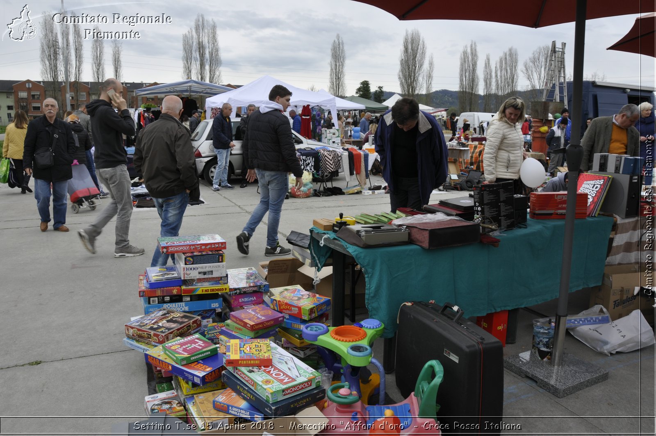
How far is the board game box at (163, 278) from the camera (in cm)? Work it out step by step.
Edge pixels: (145, 279), (180, 276)
Actual size: about 27.3 cm
Size in pixels = sqrt((180 - 145)^2 + (279 - 276)^2) = 35 px
Focal length: about 460 px
Depth = focal length * actual size / size in pixels = 460 * 27.3 / 35 = 358.8 cm
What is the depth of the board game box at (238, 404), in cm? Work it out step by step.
Edge pixels: (223, 390), (262, 420)
Actual size: about 26.2 cm
Size in pixels = sqrt((262 - 223)^2 + (420 - 390)^2) = 49 px
Depth = focal length * actual size / size in pixels = 460 * 26.2 / 49 = 246.0 cm
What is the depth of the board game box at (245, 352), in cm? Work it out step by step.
Edge pixels: (224, 353), (271, 352)
Actual size: about 26.9 cm
Size in pixels = sqrt((271 - 224)^2 + (353 - 352)^2) = 47 px
Depth = focal length * actual size / size in pixels = 460 * 26.9 / 47 = 263.3 cm
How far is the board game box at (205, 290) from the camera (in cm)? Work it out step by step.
Edge pixels: (181, 290), (229, 288)
Actual size: about 37.7 cm
Size in pixels = sqrt((229 - 181)^2 + (290 - 288)^2) = 48 px
Depth = focal length * actual size / size in pixels = 460 * 37.7 / 48 = 361.3 cm
